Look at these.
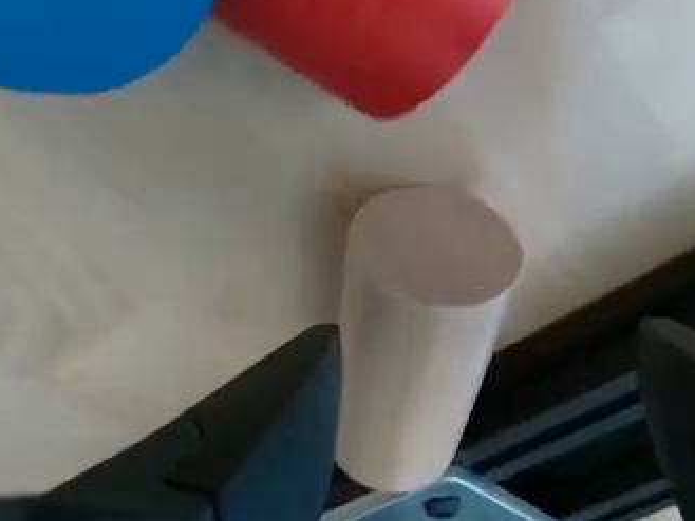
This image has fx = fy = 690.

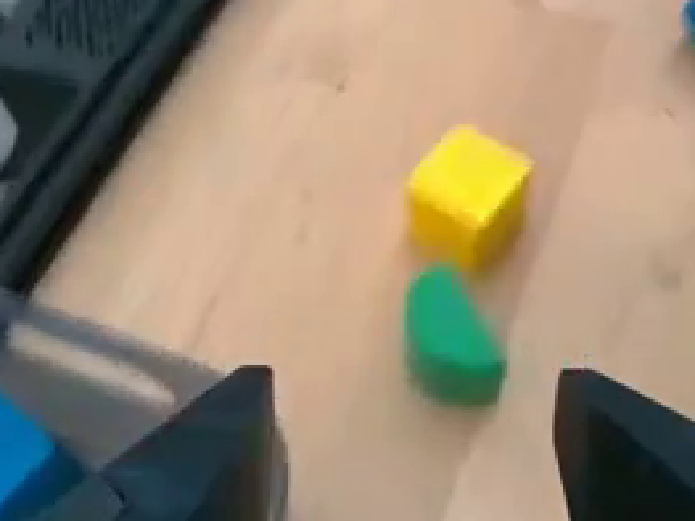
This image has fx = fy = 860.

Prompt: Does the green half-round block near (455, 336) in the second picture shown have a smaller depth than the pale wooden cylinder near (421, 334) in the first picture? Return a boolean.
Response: False

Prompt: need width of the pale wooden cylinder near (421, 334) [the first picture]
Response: 28 millimeters.

